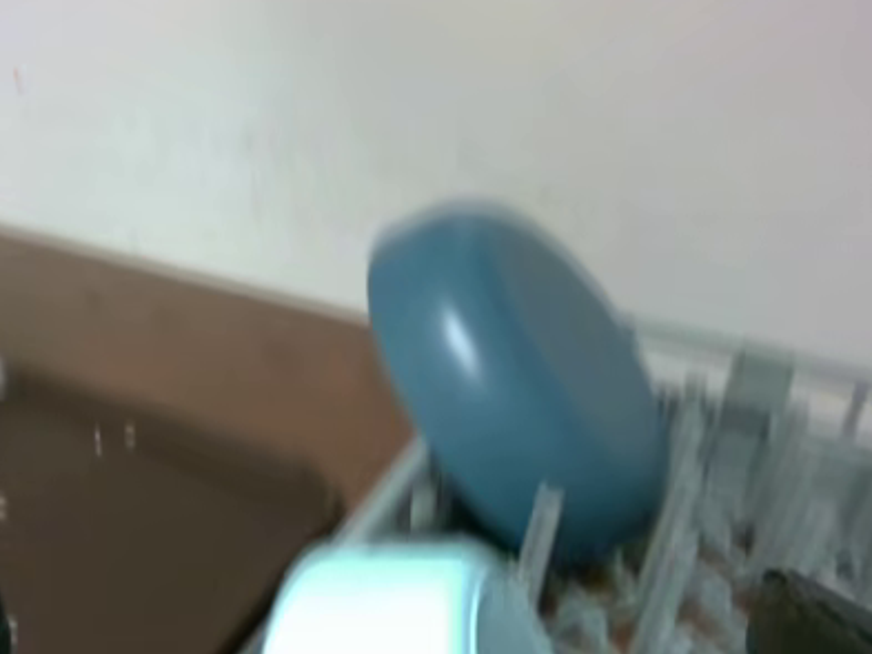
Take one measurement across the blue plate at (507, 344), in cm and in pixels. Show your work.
True size: about 17.9 cm
Edges: (425, 216), (620, 541)
Apparent size = sqrt((620 - 425)^2 + (541 - 216)^2) = 379 px
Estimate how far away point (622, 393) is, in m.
0.35
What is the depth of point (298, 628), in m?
0.18
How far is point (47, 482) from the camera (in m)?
0.41
